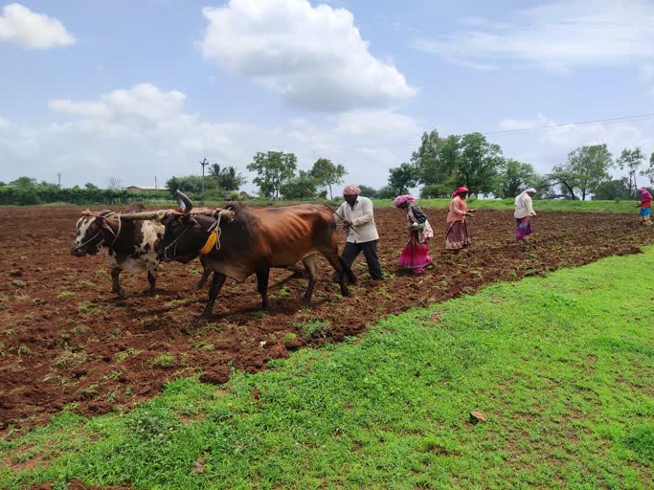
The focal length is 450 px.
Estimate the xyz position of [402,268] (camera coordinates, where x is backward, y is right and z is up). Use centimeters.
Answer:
(-1019, 173, -54)

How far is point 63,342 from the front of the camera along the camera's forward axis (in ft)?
19.4

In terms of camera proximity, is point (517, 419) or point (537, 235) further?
point (537, 235)

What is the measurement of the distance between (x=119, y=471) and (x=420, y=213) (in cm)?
764

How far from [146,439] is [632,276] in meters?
10.6

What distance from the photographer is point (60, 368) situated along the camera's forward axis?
5159mm

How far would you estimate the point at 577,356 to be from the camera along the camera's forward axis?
18.7 ft

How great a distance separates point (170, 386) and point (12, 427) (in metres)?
1.34

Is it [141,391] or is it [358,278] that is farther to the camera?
[358,278]

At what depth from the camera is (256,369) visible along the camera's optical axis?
4.98m

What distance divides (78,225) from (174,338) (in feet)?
10.9

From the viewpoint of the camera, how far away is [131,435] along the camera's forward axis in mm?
3678

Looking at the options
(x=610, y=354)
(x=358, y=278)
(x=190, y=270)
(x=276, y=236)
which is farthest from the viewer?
(x=190, y=270)

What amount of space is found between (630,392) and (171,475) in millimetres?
4767

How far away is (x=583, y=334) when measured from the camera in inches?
252

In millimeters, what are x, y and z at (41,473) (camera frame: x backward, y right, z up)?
(-3341, -2124, -1699)

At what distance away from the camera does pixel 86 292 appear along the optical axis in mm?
8655

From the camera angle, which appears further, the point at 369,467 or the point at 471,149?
the point at 471,149

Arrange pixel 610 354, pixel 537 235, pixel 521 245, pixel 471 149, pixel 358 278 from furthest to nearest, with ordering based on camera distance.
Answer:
1. pixel 471 149
2. pixel 537 235
3. pixel 521 245
4. pixel 358 278
5. pixel 610 354

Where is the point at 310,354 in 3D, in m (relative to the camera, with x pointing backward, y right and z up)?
(-5.38, -0.20, -1.32)

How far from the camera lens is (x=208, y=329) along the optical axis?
6.35 m

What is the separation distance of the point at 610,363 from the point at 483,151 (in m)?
60.9

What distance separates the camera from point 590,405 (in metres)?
4.61
